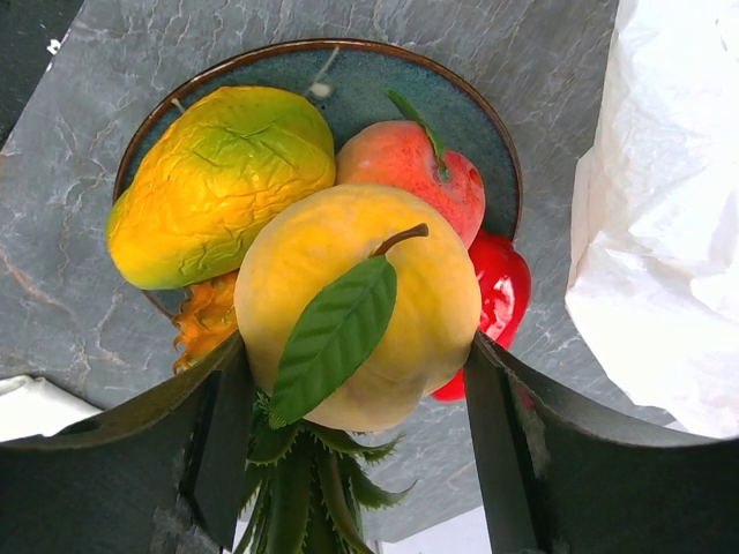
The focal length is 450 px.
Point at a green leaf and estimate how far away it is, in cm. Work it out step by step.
Pixel: (342, 323)
Edge pixels: (270, 407), (393, 268)
Size in the image = √((393 − 270)² + (407 − 268)²) = 186 px
Physical size ≈ 4.5 cm
Distance = focal length × physical size / size in the image = 450 × 4.5 / 186 = 10.9 cm
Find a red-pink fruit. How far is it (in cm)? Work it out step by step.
Pixel: (390, 155)
Edge pixels: (348, 140), (484, 206)
Size in the image = √((484 − 348)² + (206 − 140)²) = 151 px
Physical size ≈ 6.3 cm
Distance = focal length × physical size / size in the image = 450 × 6.3 / 151 = 18.8 cm
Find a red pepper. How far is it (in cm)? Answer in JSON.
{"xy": [504, 276], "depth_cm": 21.7}
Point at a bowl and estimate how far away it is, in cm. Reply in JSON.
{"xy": [365, 66], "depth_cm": 18.3}
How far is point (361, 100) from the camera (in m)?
0.199
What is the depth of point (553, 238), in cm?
30.4
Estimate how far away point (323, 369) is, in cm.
10.5
